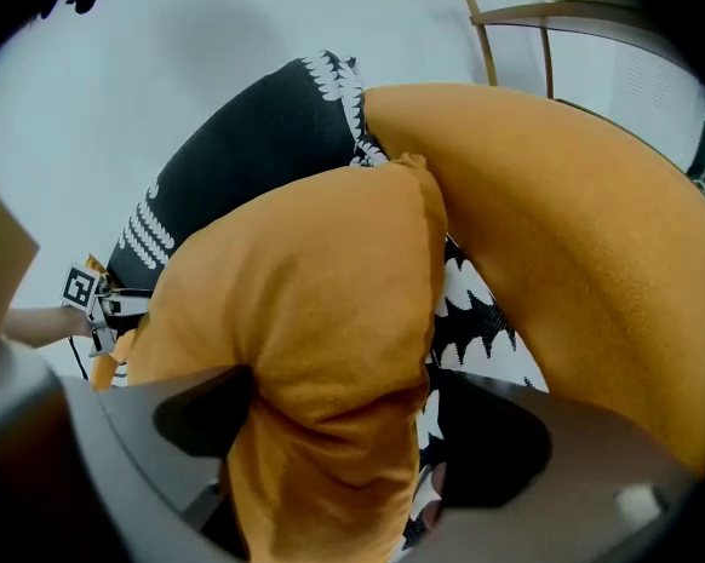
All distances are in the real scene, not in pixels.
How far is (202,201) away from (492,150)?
0.47 m

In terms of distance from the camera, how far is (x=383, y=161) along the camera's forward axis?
22.9cm

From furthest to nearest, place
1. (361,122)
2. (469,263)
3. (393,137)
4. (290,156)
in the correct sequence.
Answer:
(290,156) → (361,122) → (393,137) → (469,263)

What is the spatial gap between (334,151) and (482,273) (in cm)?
31.5

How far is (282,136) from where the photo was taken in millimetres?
268

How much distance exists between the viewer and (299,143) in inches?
10.96

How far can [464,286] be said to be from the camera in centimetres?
11.6

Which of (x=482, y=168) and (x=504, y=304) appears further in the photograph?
(x=504, y=304)

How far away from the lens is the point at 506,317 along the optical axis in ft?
0.34

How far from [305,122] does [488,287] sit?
367 mm

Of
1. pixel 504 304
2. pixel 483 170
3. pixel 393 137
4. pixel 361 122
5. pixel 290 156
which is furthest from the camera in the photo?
pixel 290 156

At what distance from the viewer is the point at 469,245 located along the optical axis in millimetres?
125

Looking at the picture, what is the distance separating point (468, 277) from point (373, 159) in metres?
0.22

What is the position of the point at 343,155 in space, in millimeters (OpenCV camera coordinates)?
(-14, -232, 298)

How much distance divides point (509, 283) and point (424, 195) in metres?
0.08

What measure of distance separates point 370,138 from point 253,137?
0.22 meters

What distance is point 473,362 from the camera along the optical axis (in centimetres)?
9.5

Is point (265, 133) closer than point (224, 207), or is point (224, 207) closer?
point (265, 133)

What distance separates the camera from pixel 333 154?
0.29m

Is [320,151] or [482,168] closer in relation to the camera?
[482,168]

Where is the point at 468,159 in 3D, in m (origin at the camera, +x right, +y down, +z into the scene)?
(0.072, -0.075, 0.090)

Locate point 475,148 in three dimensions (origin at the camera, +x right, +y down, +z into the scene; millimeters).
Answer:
(72, -77, 82)

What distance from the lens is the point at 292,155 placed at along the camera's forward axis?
0.949 feet
